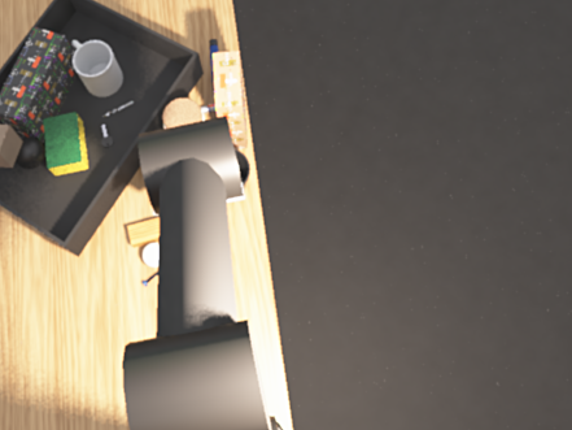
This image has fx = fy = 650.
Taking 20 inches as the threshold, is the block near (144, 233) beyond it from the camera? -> Yes
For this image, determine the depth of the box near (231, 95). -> 38.2 inches
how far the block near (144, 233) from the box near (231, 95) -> 10.9 inches
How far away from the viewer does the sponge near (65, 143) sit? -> 43.0 inches
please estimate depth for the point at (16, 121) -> 41.4 inches
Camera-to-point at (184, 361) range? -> 18.9 inches
